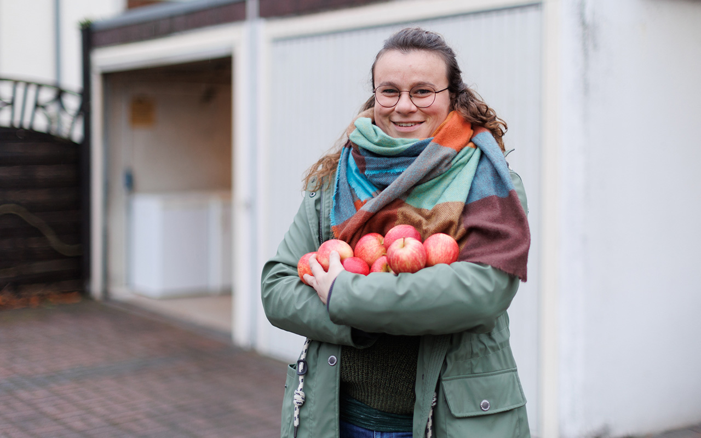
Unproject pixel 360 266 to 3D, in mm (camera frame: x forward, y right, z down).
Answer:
(1888, 26, 121)

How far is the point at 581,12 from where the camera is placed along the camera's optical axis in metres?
4.04

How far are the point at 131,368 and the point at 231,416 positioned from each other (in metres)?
1.47

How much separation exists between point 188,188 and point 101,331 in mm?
2958

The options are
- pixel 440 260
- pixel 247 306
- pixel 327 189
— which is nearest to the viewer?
pixel 440 260

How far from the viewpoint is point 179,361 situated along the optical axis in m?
6.21

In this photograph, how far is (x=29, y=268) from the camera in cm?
854

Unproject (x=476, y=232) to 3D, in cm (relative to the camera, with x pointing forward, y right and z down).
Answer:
(184, 31, 3)

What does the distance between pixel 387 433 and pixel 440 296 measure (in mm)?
521

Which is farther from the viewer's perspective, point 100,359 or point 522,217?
point 100,359

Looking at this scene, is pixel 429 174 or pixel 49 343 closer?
pixel 429 174

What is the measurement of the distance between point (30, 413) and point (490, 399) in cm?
394

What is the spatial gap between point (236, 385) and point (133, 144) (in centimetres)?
467

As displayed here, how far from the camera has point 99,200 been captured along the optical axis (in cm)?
896

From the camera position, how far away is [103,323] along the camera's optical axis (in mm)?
7621

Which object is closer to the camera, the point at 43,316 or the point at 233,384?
the point at 233,384

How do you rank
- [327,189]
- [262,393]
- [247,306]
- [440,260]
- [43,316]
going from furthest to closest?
1. [43,316]
2. [247,306]
3. [262,393]
4. [327,189]
5. [440,260]

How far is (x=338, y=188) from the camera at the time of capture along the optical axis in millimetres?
2107

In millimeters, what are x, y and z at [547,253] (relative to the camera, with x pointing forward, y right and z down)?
(4211, 1109, 196)

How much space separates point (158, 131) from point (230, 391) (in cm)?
496

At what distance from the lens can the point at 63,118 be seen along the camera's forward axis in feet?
29.4

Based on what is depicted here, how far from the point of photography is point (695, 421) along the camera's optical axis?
4.68 m

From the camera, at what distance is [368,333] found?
195cm
